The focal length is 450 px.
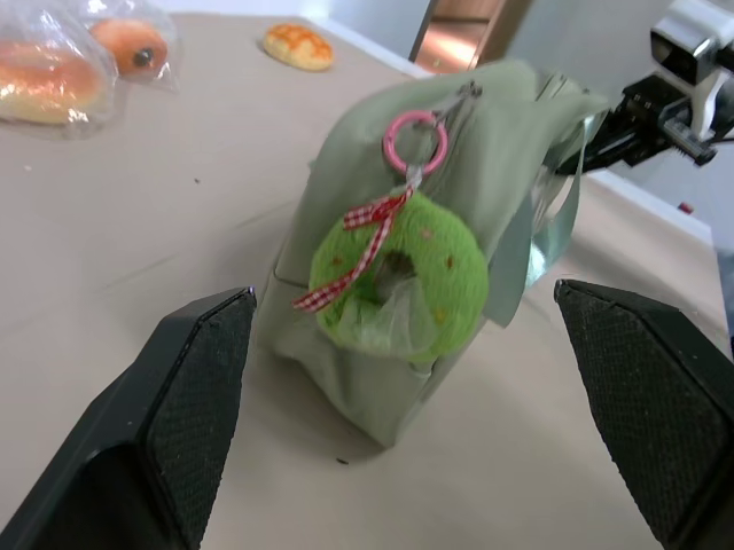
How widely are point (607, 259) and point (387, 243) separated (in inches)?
16.10

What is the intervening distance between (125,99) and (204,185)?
0.135 meters

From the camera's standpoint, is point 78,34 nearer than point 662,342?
No

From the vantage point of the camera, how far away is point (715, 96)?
29.8cm

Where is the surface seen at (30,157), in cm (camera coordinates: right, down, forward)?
(-22.9, -8.2, 30.1)

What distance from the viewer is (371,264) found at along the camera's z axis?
0.156 m

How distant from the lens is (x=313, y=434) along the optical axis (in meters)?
0.222

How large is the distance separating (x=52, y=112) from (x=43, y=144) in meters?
0.025

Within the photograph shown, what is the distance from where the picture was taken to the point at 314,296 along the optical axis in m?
0.159

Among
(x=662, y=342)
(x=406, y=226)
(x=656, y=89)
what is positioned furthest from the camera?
(x=656, y=89)

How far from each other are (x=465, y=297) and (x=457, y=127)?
64mm

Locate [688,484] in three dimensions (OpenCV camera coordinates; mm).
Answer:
(45, 29, 63)

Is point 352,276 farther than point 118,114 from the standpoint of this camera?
No

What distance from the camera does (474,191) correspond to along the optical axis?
16.3 centimetres

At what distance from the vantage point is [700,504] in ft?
0.202

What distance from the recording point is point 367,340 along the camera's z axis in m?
0.161

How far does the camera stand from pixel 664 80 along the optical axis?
0.323 meters

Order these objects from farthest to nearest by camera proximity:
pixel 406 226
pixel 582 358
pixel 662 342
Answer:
pixel 406 226 → pixel 582 358 → pixel 662 342

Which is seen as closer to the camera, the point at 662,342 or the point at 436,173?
the point at 662,342

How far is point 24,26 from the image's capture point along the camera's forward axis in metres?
0.343

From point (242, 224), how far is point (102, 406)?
0.894 feet

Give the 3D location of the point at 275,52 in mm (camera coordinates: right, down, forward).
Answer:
(-123, -297, 589)

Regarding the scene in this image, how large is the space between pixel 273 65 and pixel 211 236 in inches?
14.61
